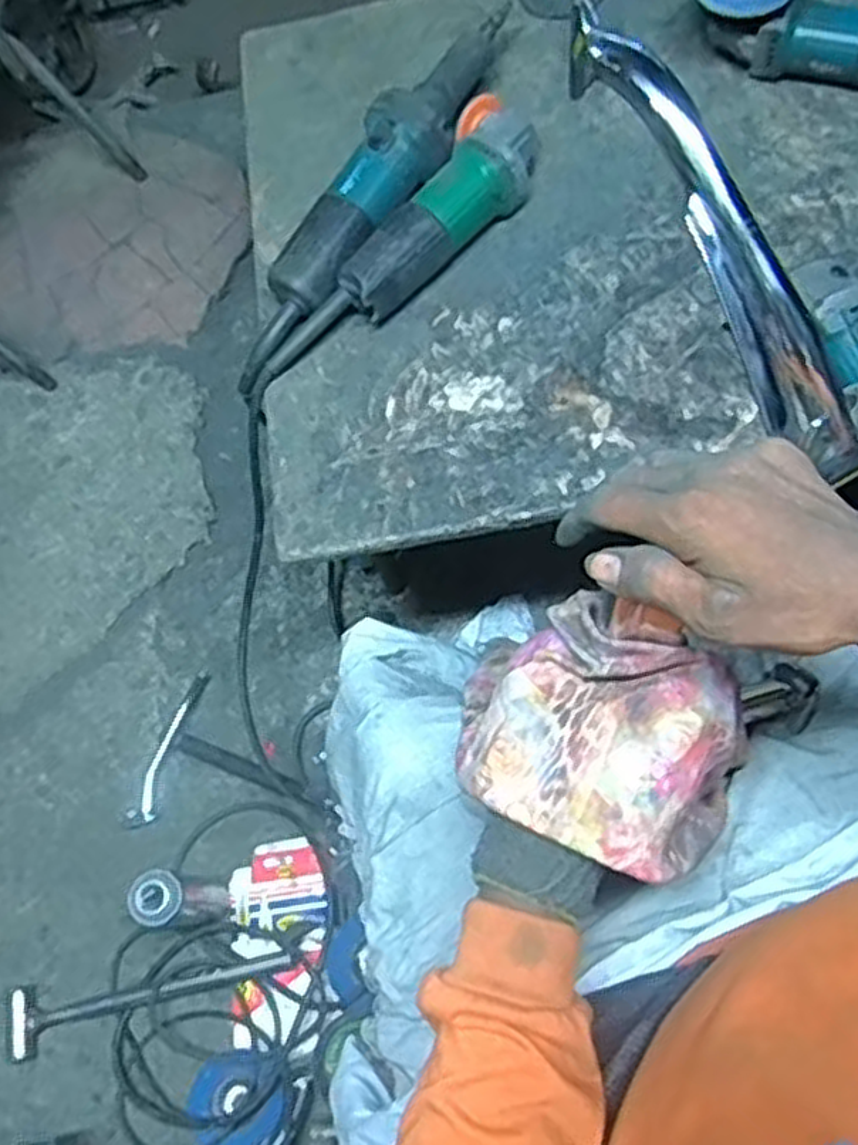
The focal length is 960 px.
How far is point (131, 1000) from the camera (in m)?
1.05
